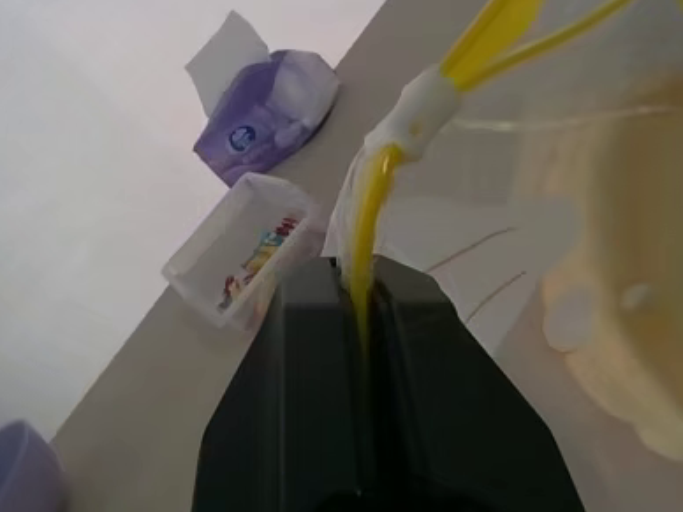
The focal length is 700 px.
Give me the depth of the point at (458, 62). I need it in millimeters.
The point at (458, 62) sits about 90 millimeters away.
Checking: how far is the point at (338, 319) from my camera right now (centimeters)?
Its depth is about 7.5 centimeters.
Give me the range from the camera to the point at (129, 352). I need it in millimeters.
Roughly 617 millimeters.
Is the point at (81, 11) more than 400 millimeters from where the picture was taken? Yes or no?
Yes.
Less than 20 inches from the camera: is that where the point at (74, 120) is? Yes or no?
No.
